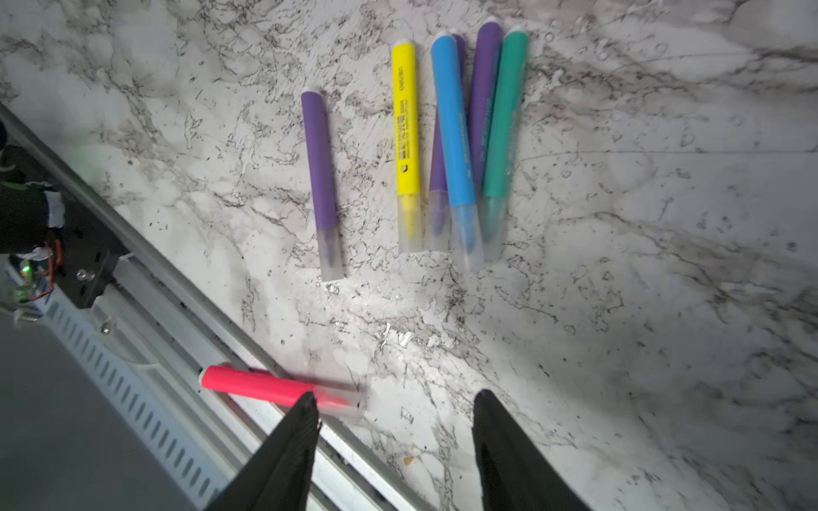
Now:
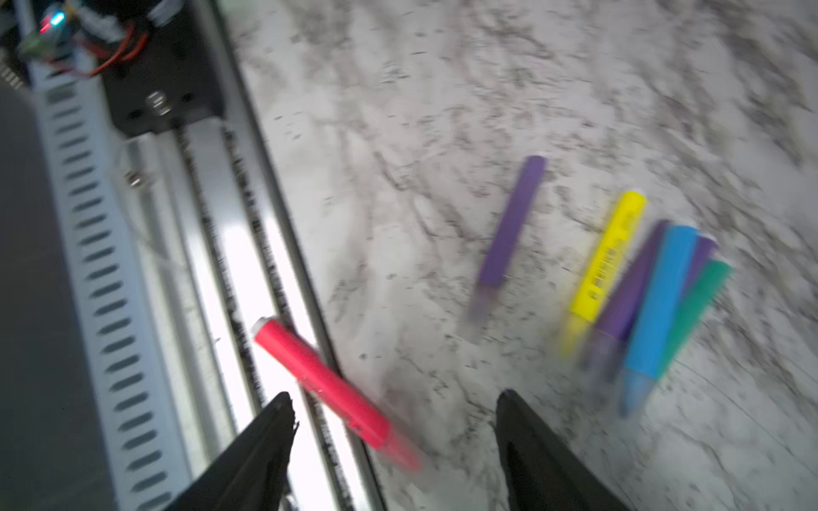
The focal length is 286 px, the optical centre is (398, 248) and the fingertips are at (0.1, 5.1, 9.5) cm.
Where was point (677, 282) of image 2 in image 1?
[453, 98]
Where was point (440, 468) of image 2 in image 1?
[373, 385]
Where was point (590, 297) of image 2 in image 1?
[403, 172]
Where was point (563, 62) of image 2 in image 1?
out of view
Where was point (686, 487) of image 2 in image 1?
[596, 265]
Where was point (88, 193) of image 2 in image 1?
[94, 354]
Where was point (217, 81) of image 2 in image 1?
[110, 230]
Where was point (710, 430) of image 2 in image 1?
[596, 195]
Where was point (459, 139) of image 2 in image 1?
[258, 131]
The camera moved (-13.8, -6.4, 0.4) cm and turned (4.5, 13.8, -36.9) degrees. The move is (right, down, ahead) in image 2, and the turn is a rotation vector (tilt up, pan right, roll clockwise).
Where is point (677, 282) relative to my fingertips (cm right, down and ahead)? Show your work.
Same point in image 1: (453, 98)
Lens distortion: small
With the camera's turn undone = (453, 98) rotated by (-4.5, -13.8, 36.9) degrees = (453, 168)
Disparity in x = 453 − 677 = -224 px
Pixels from centre = 453 − 398 = 55 px
Depth = (focal length × move right − pixels from centre × move ahead) / disparity = (286 × (-13.8) − 55 × 0.4) / (-224) = (-3946.8 − 22) / (-224) = -3968.8 / (-224) = 17.7 cm
Right of the camera = (x − centre x) × depth / focal length = (677 − 398) × 17.7 / 286 = 17.3 cm
Down from the camera = (y − centre y) × depth / focal length = (282 − 248) × 17.7 / 286 = 2.1 cm
Offset = (right, down, depth) − fingertips = (17.3, 2.1, 17.7) − (0.1, 5.1, 9.5) = (17.2, -3.0, 8.2) cm
Between the fingers? no
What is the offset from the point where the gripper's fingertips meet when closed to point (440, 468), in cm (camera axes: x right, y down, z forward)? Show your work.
Same point in image 1: (373, 385)
Lens distortion: small
With the camera's turn undone = (373, 385) rotated by (-4.5, -13.8, 36.9) degrees = (205, 354)
Disparity in x = 205 − 440 = -235 px
Pixels from centre = 205 − 398 = -193 px
Depth = (focal length × move right − pixels from centre × move ahead) / disparity = (286 × (-13.8) − (-193) × 0.4) / (-235) = (-3946.8 − (-77.2)) / (-235) = -3869.6 / (-235) = 16.5 cm
Right of the camera ≈ 2.4 cm
Down from the camera ≈ 11.9 cm
Offset = (right, down, depth) − fingertips = (2.4, 11.9, 16.5) − (0.1, 5.1, 9.5) = (2.3, 6.8, 7.0) cm
Between the fingers? no
